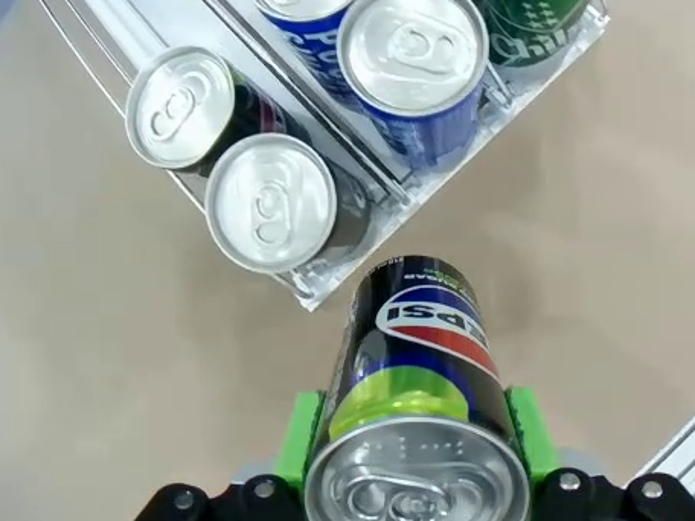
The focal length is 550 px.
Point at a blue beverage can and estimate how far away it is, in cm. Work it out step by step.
Location: (413, 35)
Edges: (343, 73), (483, 73)
Size in the image = 483 - 343 = 140 px
True size ≈ 4.8 cm
Distance from the camera = focal length · true size / size in the image = 550 · 4.8 / 140 = 18.9 cm
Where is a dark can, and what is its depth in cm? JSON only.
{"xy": [194, 105], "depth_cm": 20.3}
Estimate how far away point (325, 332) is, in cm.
32.8
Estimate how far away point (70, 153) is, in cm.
33.9
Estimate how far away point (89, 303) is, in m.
0.338
